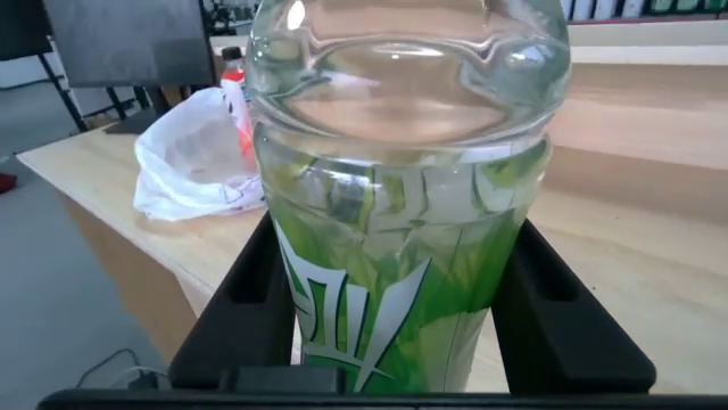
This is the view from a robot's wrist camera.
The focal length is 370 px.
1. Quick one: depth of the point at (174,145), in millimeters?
650 millimeters
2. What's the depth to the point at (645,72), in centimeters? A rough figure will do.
46 centimeters
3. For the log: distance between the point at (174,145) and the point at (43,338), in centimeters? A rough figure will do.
148 centimeters
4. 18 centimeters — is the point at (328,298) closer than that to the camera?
yes
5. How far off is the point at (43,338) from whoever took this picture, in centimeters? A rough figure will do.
154 centimeters
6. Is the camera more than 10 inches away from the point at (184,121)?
yes
